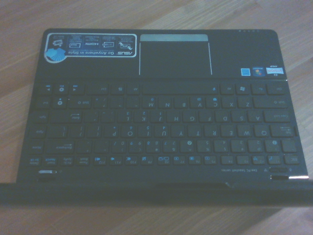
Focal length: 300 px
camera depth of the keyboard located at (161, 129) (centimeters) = 33.0
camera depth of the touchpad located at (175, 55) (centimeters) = 36.7
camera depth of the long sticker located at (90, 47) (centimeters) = 36.6
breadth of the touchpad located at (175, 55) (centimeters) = 8.7
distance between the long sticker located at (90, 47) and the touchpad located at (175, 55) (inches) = 4.1
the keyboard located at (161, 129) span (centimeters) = 29.6
